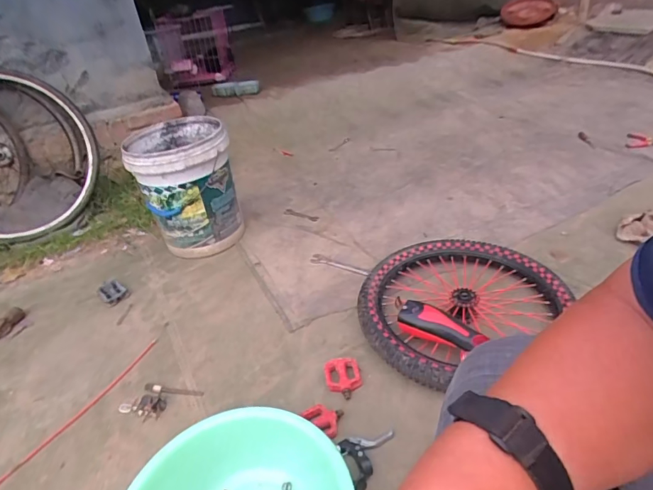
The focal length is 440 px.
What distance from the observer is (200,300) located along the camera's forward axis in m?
1.283

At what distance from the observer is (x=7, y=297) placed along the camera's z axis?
1.357m

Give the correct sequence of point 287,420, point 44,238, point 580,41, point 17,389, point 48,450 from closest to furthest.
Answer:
point 287,420, point 48,450, point 17,389, point 44,238, point 580,41

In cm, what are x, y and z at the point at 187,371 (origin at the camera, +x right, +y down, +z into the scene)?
(-32.6, 29.7, 104.0)

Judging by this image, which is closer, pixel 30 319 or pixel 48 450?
pixel 48 450

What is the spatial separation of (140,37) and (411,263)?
1530mm

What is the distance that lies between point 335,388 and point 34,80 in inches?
62.23

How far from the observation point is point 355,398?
94.3 centimetres

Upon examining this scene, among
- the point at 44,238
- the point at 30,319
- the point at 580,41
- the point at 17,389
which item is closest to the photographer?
the point at 17,389

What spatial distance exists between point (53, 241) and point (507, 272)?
1.501 meters

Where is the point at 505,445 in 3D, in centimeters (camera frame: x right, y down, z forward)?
(9.9, 11.1, 24.5)

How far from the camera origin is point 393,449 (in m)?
0.834

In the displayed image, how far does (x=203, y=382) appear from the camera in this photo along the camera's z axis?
100.4 cm

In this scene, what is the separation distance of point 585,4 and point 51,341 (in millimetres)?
2372

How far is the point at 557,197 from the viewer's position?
1.337 m

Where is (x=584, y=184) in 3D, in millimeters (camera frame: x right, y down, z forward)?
(772, -179, 1326)

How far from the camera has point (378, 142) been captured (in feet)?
6.593

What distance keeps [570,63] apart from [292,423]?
1898 mm

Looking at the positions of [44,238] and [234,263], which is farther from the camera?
[44,238]

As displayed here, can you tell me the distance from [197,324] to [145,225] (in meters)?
0.634

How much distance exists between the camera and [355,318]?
3.709 ft

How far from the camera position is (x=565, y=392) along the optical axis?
0.257m
